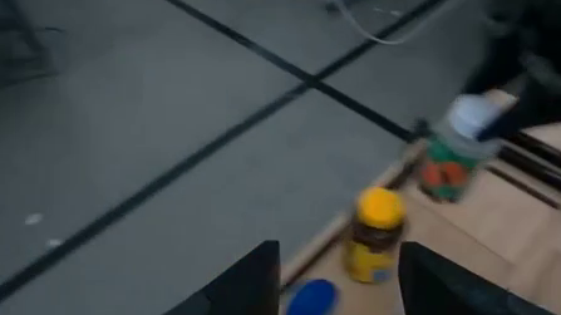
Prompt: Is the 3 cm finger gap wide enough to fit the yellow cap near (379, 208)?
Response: No

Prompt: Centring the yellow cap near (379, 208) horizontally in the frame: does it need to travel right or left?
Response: left

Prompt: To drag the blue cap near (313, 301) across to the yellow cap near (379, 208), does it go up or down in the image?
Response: up

